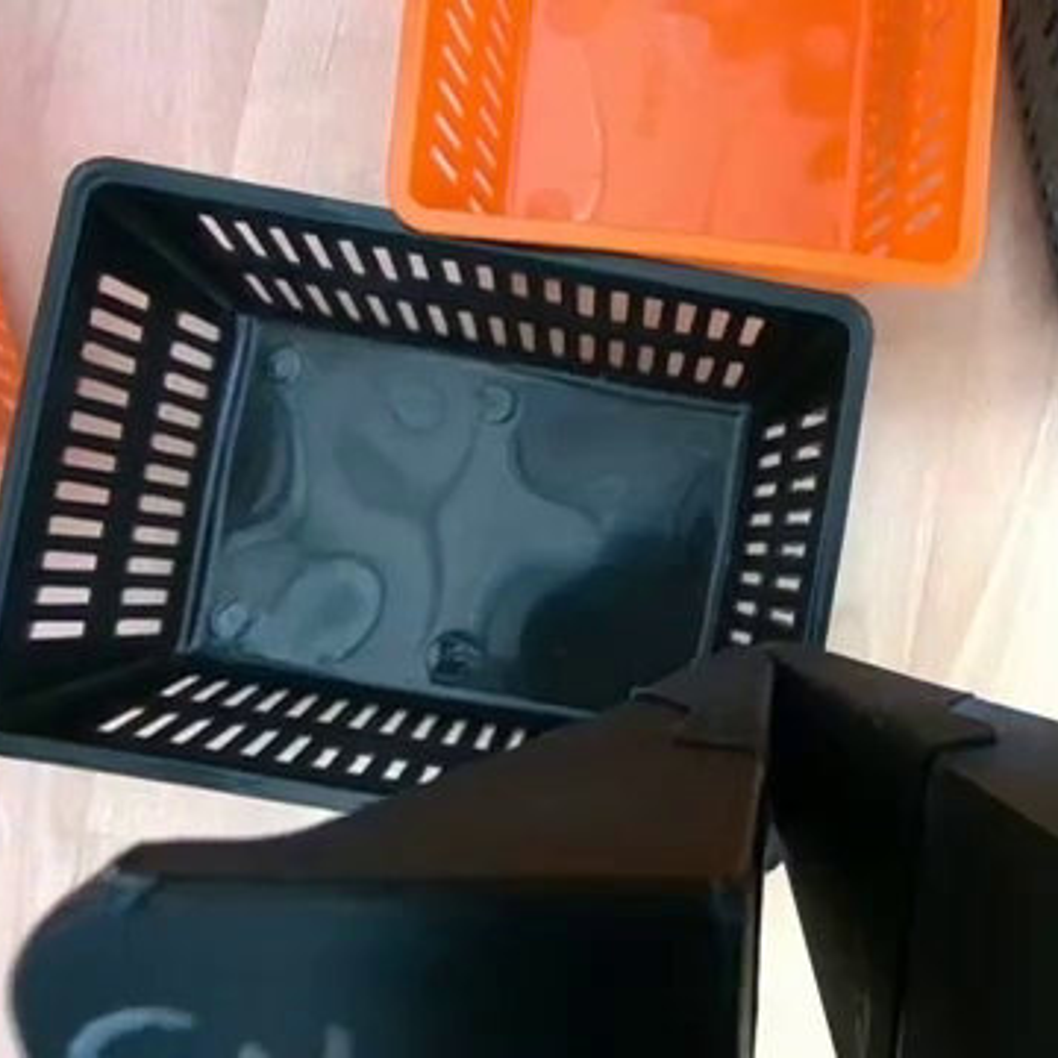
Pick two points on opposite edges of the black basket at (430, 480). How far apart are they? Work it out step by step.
Real size ≈ 15.8 cm
Edges: (12, 449), (830, 597)
Size in the image = √((830 - 12)² + (597 - 449)²) = 831 px
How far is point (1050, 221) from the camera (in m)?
0.242
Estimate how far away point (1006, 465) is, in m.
0.243
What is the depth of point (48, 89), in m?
0.237
